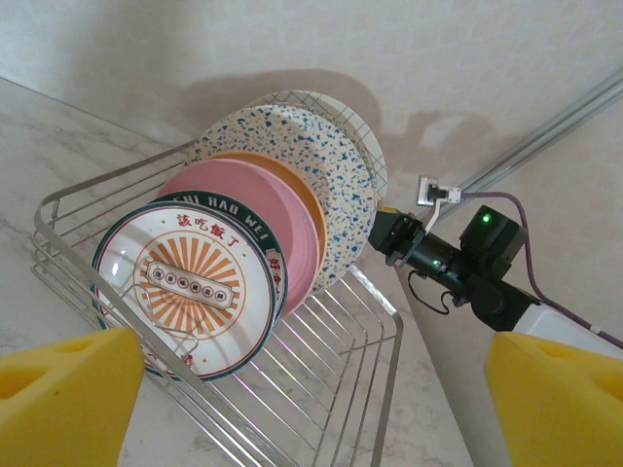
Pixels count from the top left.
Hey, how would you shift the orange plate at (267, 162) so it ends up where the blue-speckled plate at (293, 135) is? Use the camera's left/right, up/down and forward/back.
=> Right by 1.0 inches / up by 1.9 inches / forward by 2.9 inches.
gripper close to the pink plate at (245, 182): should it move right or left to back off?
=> Right.
